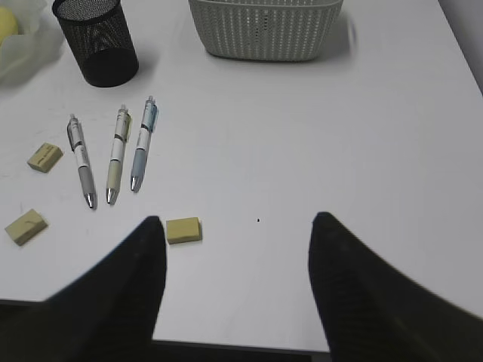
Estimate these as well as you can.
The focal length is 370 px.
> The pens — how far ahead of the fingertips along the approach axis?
Depth-wise, along the approach, the pens lies in front of the fingers by 29.6 cm.
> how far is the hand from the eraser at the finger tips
The gap from the gripper tips to the eraser is around 24.9 cm.
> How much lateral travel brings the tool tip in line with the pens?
For the fingers to line up with the pens, the hand should shift 13.6 cm left.
